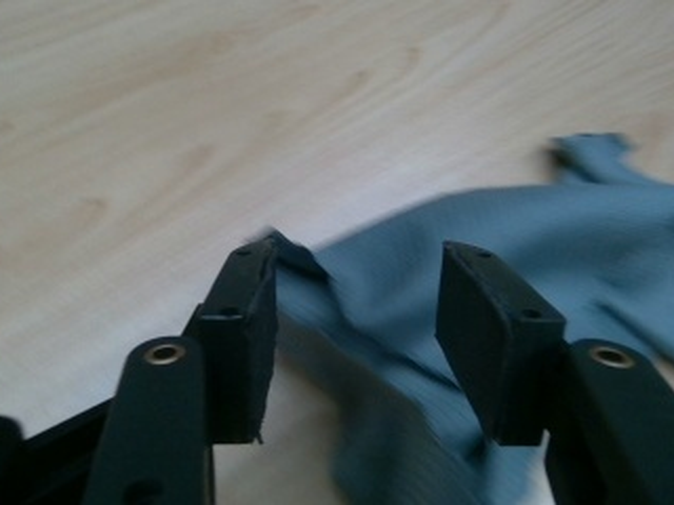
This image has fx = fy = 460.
- Tell me how far into the scene the spot at pixel column 133, row 398 sits, measured from the camera. I need it in centimetres. Roughly is fine. Format: JSON
- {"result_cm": 6}
- How far do you reckon the spot at pixel column 230, row 91 is from the cloth near column 605, row 243? I need it in centimetres. Roughly is fine. Format: JSON
- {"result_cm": 17}
- From this vantage point, how far off is the cloth near column 605, row 243? I need it in centimetres. Roughly is fine. Format: JSON
- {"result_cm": 16}
- Of the two, the spot at pixel column 300, row 64 and the spot at pixel column 131, row 327, which one is farther back? Format: JSON
- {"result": "spot at pixel column 300, row 64"}
- Can you see whether the spot at pixel column 565, row 70 or the spot at pixel column 230, row 194 is farther from the camera? Format: JSON
- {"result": "spot at pixel column 565, row 70"}
- What is the distance between the camera and the spot at pixel column 230, row 91? I need it in centimetres. Roughly is fine. Format: JSON
- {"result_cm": 21}
- What depth does the camera see the spot at pixel column 607, row 41 at? I need it in centimetres. Roughly is fine. Format: JSON
- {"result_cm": 24}
